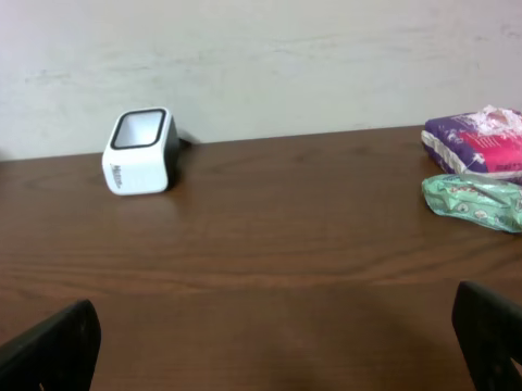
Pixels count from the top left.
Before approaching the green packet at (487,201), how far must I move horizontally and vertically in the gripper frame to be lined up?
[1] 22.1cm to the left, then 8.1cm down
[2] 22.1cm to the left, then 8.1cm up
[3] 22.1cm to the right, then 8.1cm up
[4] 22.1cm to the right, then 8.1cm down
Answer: 4
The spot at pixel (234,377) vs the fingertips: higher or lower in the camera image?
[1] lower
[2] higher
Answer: 1
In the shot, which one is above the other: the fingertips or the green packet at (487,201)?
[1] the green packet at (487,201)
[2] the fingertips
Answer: 1
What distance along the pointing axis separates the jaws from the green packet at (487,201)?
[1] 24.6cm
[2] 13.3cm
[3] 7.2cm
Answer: 1
